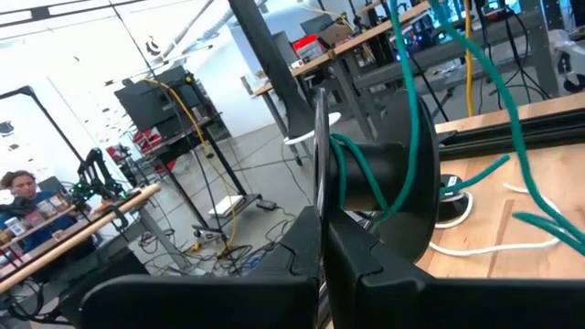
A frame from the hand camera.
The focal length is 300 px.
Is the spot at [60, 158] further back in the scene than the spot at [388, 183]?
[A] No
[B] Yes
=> B
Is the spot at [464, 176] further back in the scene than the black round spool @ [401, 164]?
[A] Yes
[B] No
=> A
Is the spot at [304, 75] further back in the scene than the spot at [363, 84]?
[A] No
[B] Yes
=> B
